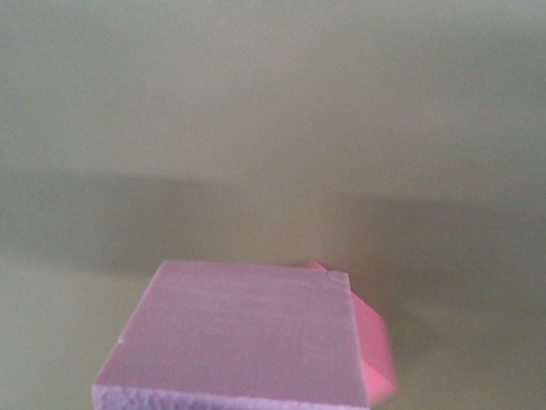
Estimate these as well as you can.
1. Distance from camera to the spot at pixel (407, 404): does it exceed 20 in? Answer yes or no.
No
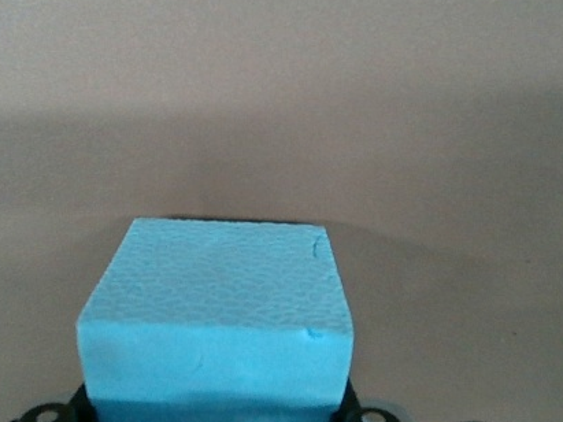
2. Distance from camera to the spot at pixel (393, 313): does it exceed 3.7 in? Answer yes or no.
Yes
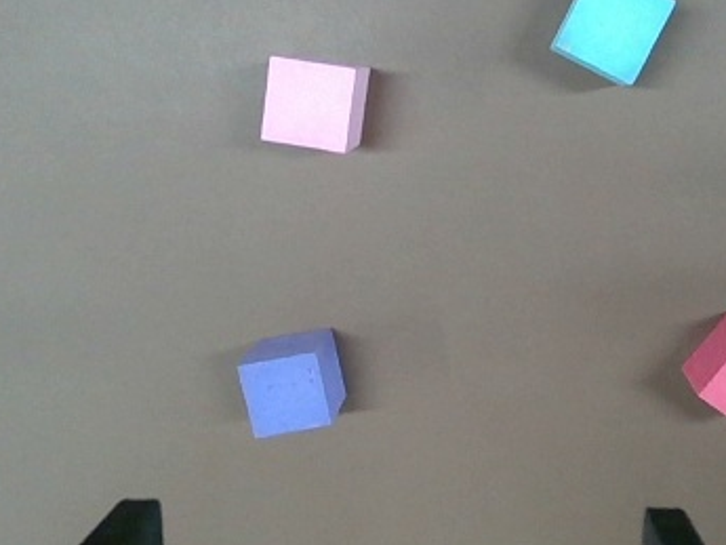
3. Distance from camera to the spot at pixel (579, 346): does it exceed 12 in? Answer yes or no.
Yes
